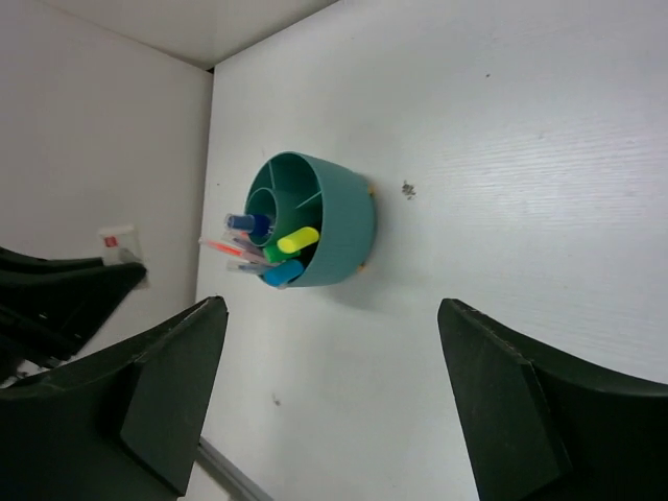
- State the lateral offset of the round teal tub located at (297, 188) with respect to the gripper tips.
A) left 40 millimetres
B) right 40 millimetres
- A)
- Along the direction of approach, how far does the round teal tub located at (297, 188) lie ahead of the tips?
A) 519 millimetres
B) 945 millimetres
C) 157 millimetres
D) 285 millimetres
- D)
